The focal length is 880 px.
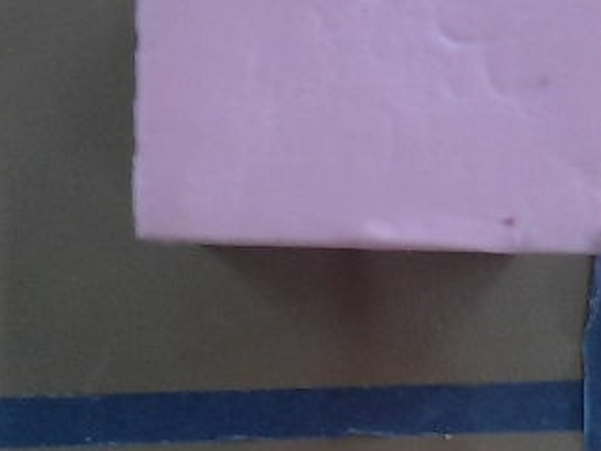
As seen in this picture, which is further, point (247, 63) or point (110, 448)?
point (110, 448)

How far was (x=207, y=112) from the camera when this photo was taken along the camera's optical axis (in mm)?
111

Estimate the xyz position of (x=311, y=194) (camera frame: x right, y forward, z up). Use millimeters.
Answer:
(1, 111, 4)

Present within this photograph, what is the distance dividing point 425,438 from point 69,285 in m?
0.075

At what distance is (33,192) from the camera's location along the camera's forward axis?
0.559 feet

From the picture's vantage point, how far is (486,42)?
0.110 metres

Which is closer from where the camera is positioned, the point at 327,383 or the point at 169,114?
the point at 169,114

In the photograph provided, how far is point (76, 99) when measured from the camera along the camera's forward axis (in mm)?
171

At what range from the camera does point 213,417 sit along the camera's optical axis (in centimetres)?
16.8

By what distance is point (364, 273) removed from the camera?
169 millimetres

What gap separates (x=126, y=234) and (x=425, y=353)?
0.062 m

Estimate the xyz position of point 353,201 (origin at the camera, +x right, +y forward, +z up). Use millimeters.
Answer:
(7, 110, 3)

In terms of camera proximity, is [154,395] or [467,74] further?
[154,395]

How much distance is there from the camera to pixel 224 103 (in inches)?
4.38

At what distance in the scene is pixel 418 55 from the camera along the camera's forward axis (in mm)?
111

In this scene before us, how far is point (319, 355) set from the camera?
0.553ft

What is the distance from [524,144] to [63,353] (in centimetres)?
10.0

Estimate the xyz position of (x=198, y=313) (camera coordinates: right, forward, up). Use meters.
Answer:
(-0.020, 0.169, -0.017)

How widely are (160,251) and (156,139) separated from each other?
2.40 inches

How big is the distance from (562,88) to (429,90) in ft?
0.055

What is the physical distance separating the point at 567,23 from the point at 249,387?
3.62 inches
